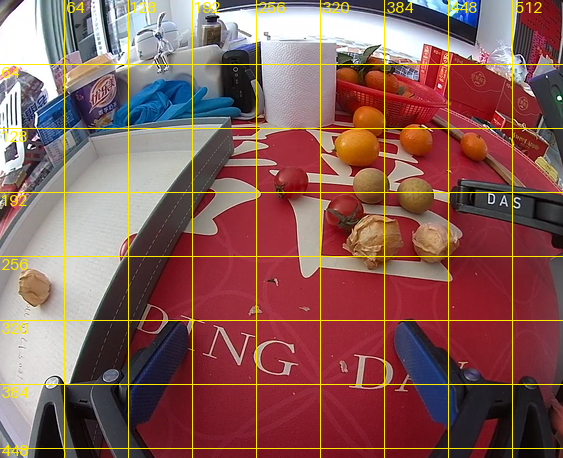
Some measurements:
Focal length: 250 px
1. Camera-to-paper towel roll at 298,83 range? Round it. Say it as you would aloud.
Twenty-two centimetres
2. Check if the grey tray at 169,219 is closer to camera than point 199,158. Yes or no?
Yes
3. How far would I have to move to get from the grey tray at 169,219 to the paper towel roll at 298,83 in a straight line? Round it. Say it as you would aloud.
Eighteen centimetres
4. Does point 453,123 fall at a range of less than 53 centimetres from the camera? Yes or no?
Yes
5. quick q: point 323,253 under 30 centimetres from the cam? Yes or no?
Yes
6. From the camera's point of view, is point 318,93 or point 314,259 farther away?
Point 318,93
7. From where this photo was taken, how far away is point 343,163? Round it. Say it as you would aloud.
Twenty centimetres
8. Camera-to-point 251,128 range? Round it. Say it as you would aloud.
Twenty-six centimetres
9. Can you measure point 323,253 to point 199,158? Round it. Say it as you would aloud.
Ten centimetres
